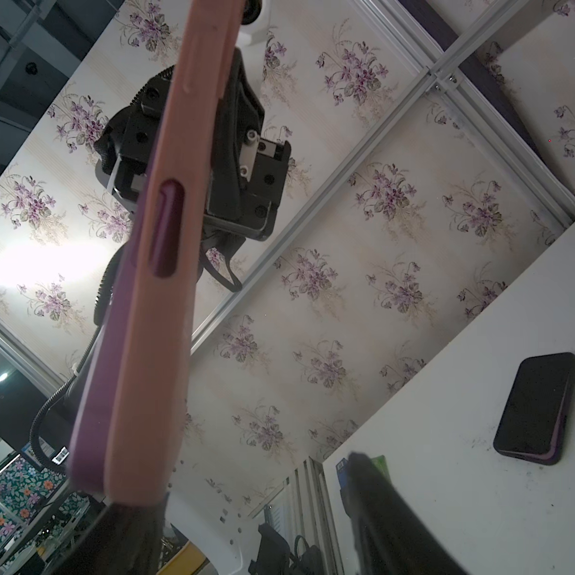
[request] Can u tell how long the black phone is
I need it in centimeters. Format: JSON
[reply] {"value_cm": 15.0}
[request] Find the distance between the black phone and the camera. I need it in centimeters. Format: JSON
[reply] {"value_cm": 41.6}
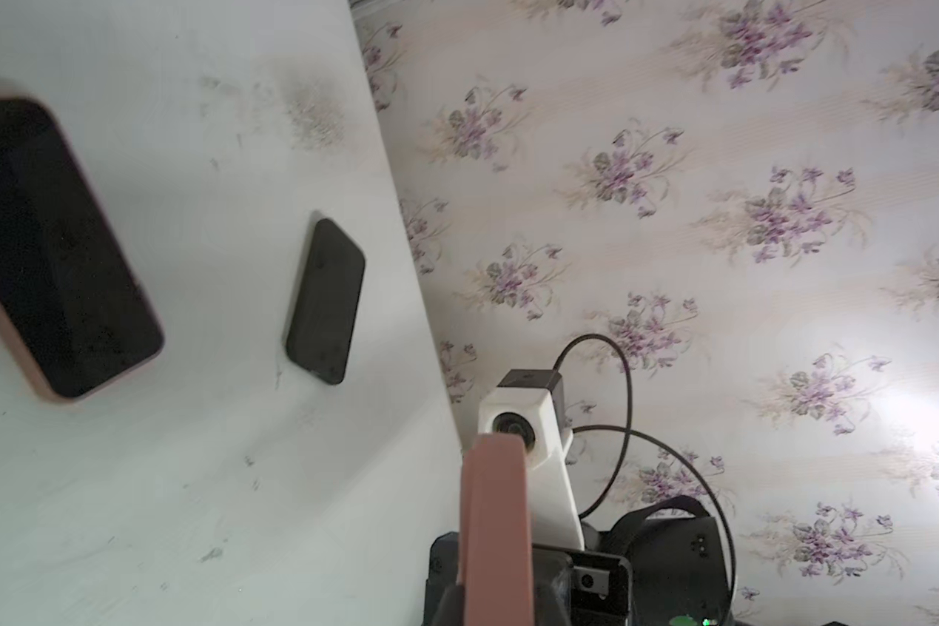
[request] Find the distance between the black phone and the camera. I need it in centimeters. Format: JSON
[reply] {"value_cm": 49.0}
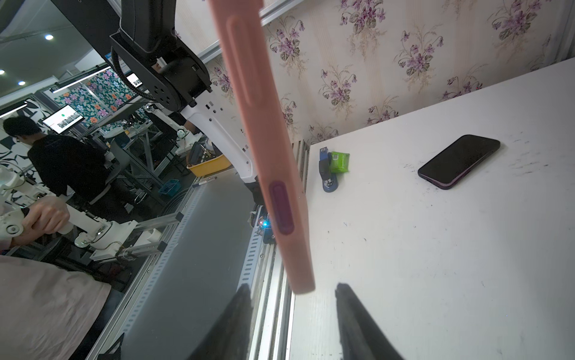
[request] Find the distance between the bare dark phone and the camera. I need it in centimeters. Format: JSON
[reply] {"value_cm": 42.3}
